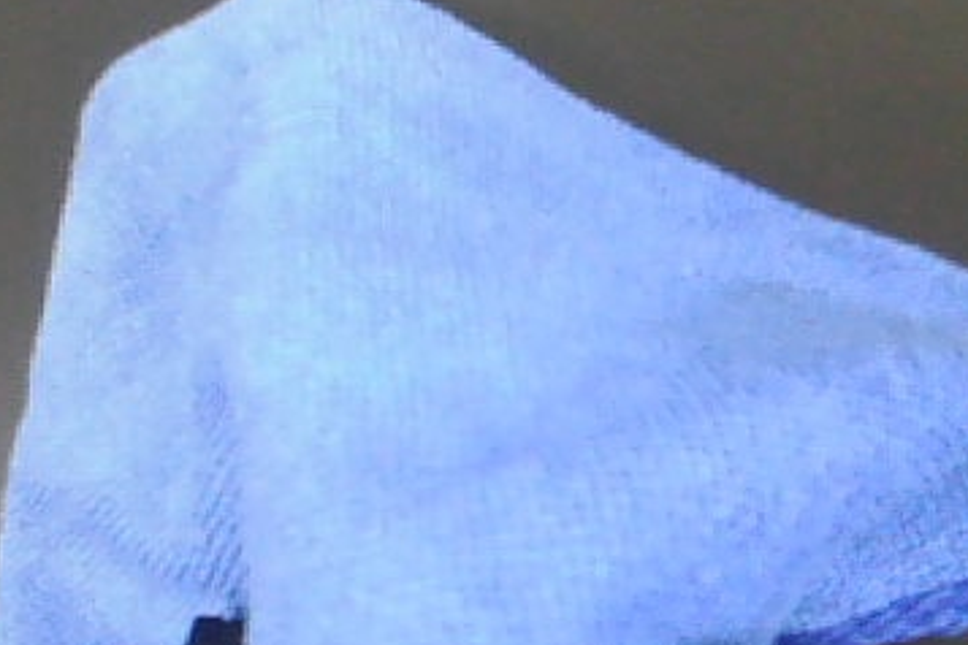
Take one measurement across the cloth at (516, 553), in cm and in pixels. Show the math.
True size ≈ 8.7 cm
Endpoints: (15, 449), (920, 637)
Size in the image = √((920 − 15)² + (637 − 449)²) = 924 px
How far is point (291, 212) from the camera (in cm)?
13.1
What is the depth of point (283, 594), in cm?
10.3
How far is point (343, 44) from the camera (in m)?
0.141
